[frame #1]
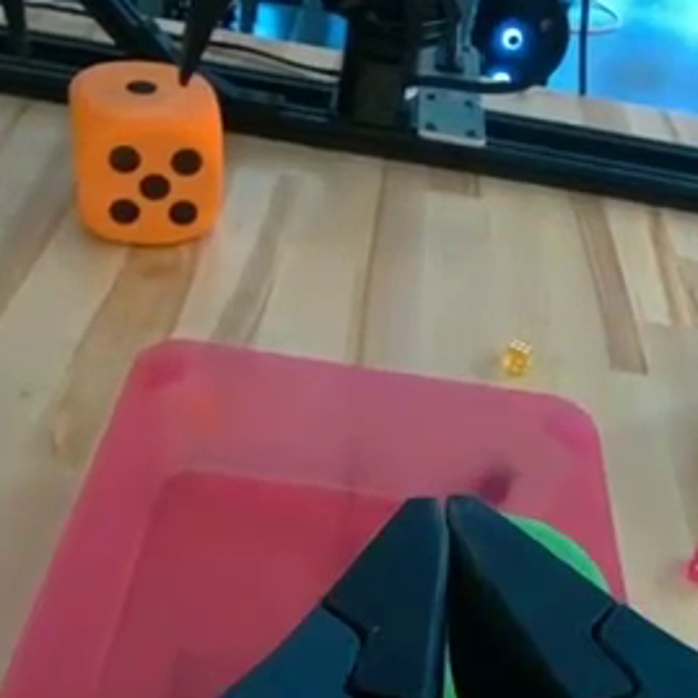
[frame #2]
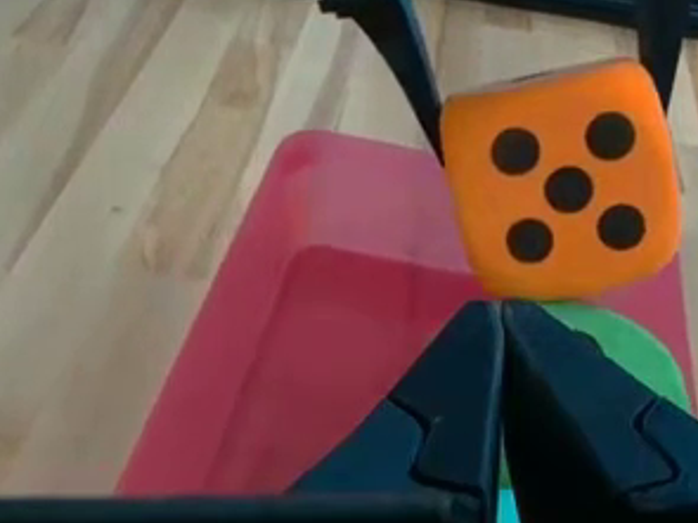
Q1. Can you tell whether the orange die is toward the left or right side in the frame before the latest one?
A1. left

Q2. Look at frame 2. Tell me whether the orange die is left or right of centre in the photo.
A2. right

